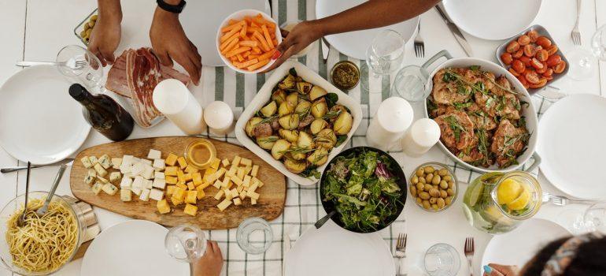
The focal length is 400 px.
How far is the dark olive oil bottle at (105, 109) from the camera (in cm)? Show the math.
Endpoints: (69, 86), (129, 135)
Real size ≈ 25.0 cm
Size in pixels = √((129 - 69)² + (135 - 86)²) = 77 px
Depth = focal length × real size / size in pixels = 400 × 25.0 / 77 = 129.9 cm
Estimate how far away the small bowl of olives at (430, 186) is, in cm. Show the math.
Endpoints: (433, 161), (433, 212)
Real size ≈ 16.4 cm
Size in pixels = 212 - 161 = 51 px
Depth = focal length × real size / size in pixels = 400 × 16.4 / 51 = 128.6 cm
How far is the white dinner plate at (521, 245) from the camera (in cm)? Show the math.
Endpoints: (482, 264), (561, 226)
Real size ≈ 29.3 cm
Size in pixels = √((561 - 482)² + (264 - 226)²) = 88 px
Depth = focal length × real size / size in pixels = 400 × 29.3 / 88 = 133.2 cm
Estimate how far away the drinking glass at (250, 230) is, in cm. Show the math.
Endpoints: (235, 236), (273, 236)
Real size ≈ 12.3 cm
Size in pixels = 273 - 235 = 38 px
Depth = focal length × real size / size in pixels = 400 × 12.3 / 38 = 129.5 cm
